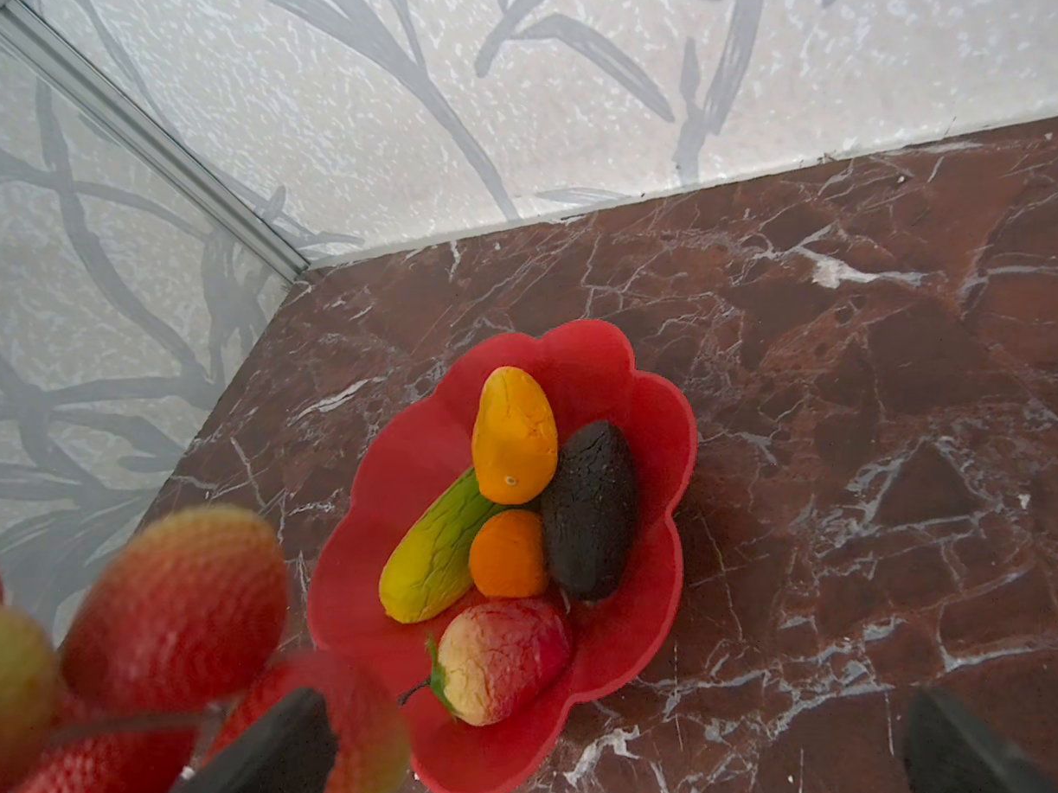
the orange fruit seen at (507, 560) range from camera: 313 mm
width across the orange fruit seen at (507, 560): 39 mm
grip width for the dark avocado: 52 mm
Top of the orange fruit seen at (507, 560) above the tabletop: 51 mm
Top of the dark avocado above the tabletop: 50 mm
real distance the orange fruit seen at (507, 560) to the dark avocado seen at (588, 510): 51 mm
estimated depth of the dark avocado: 305 mm
